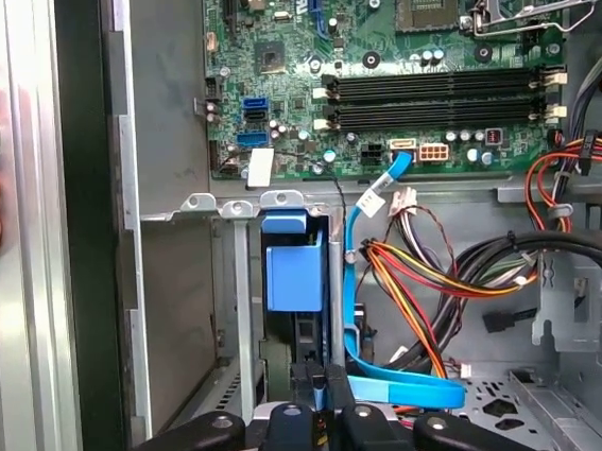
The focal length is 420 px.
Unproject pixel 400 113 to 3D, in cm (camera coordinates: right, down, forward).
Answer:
(6.8, -7.6, 28.5)

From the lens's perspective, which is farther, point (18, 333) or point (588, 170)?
point (18, 333)

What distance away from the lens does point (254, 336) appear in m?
0.178

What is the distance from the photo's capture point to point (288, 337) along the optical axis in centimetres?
17.2

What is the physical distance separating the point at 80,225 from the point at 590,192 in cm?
26.1

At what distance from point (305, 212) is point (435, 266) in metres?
0.146

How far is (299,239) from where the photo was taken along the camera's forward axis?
0.168 m

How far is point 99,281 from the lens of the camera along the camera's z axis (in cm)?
15.9

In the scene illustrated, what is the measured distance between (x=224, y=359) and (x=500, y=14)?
0.313 metres

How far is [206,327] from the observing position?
11.96 inches

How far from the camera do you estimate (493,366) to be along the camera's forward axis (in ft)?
1.018

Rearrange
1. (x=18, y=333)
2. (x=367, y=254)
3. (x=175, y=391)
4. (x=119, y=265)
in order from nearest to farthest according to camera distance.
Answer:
(x=119, y=265)
(x=175, y=391)
(x=367, y=254)
(x=18, y=333)

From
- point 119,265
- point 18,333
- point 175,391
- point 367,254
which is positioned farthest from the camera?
point 18,333

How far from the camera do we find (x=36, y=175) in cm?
34.6

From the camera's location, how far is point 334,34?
292 millimetres

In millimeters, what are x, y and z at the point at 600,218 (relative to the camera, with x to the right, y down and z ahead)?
(201, -5, 283)

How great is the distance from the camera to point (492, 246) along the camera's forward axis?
0.258 m

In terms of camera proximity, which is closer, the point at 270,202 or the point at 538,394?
the point at 270,202

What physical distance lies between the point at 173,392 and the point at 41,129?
25.0cm

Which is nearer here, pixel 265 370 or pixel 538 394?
pixel 265 370

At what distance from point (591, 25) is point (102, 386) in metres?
0.346

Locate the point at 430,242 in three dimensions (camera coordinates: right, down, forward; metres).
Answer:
(0.093, 0.012, 0.304)

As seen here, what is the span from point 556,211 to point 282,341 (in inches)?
7.56
